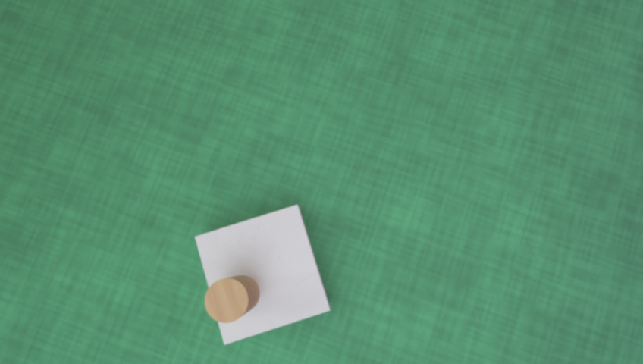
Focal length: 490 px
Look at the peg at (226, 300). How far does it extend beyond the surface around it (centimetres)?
6.4cm.
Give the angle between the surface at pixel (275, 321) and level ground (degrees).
0 deg.
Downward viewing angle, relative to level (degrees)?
81 deg.
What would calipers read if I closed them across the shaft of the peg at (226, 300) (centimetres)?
3.0cm.
